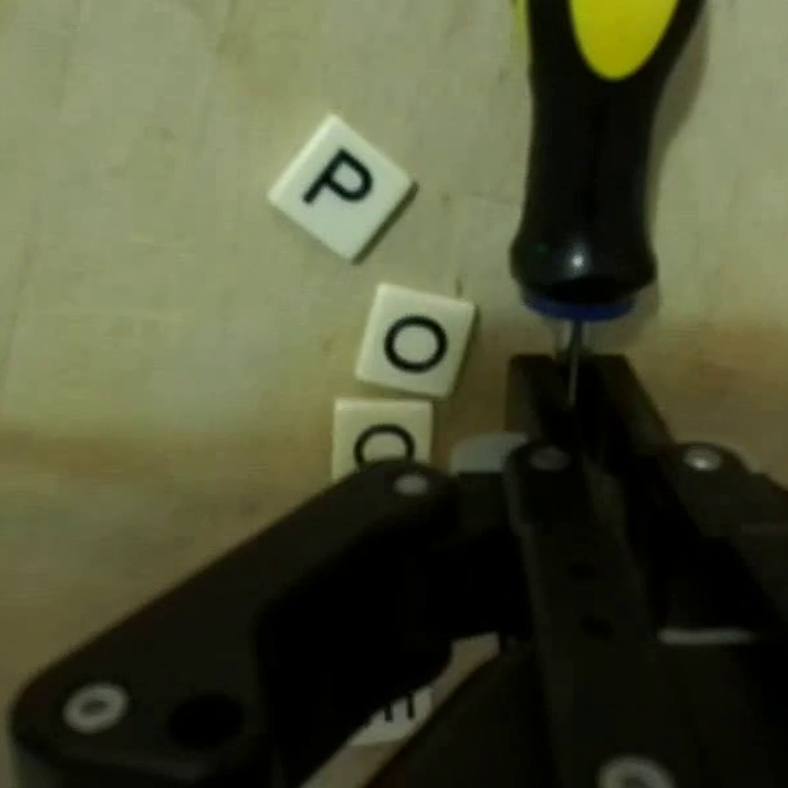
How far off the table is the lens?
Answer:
Roughly 6.6 inches.
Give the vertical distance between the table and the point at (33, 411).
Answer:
Roughly 0.0 inches.
